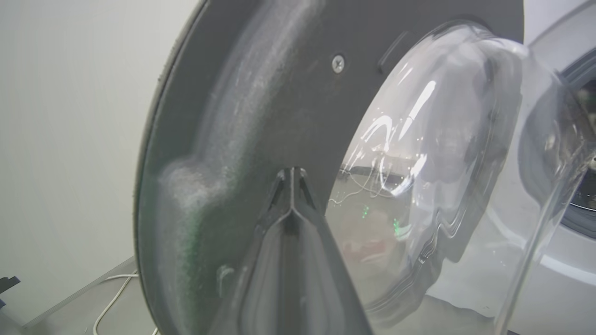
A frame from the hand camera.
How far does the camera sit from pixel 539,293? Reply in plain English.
Roughly 15.9 inches from the viewpoint.
